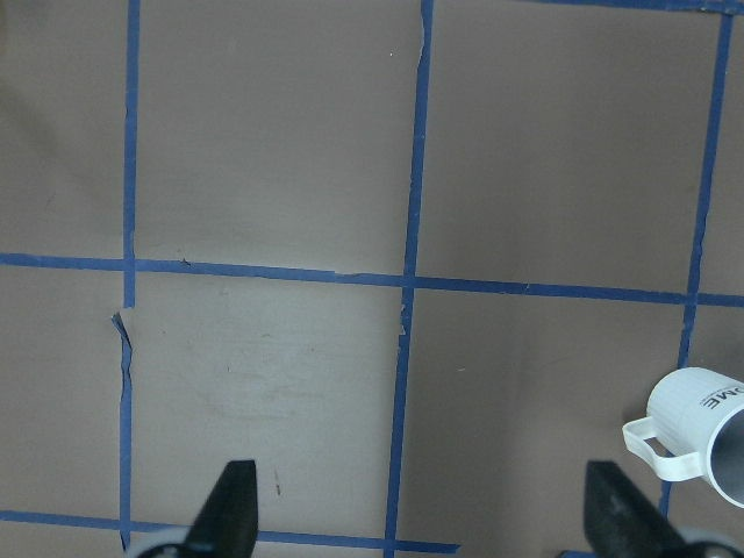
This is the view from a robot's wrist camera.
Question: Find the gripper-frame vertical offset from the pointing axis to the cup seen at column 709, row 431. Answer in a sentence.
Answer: Move the gripper 7.1 cm down.

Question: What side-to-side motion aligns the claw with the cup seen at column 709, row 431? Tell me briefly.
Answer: Something like 21.9 cm right.

